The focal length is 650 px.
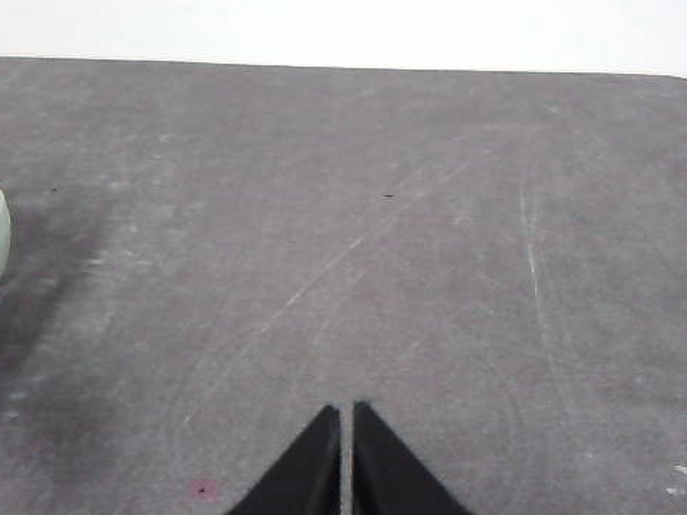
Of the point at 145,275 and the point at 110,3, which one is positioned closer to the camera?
the point at 145,275

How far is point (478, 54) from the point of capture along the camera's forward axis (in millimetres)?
688

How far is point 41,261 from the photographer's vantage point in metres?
0.364

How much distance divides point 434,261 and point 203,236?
140mm

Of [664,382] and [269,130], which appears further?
[269,130]

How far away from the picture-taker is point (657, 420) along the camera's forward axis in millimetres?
285

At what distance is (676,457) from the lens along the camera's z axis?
0.880 ft

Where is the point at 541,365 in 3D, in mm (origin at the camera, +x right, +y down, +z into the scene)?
(95, 52, 312)

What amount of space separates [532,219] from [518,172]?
0.070 meters

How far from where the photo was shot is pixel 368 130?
21.54 inches

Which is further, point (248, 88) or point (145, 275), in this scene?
point (248, 88)

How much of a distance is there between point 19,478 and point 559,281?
0.285 meters

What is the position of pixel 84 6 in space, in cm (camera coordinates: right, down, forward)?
(-25.3, -24.6, 64.7)

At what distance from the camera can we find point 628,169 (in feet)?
1.659

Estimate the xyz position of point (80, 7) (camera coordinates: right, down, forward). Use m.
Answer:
(-0.258, -0.245, 0.647)

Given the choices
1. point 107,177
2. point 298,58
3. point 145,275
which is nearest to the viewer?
point 145,275

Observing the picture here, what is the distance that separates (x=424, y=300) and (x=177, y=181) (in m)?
0.203

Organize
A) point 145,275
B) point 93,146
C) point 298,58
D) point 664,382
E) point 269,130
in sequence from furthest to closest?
point 298,58 → point 269,130 → point 93,146 → point 145,275 → point 664,382

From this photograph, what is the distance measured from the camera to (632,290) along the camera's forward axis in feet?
1.211

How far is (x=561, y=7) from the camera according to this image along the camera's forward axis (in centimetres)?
66.7

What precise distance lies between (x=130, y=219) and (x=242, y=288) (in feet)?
0.342

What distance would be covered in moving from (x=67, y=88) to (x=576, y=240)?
45.6 cm

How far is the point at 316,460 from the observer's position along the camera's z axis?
97mm
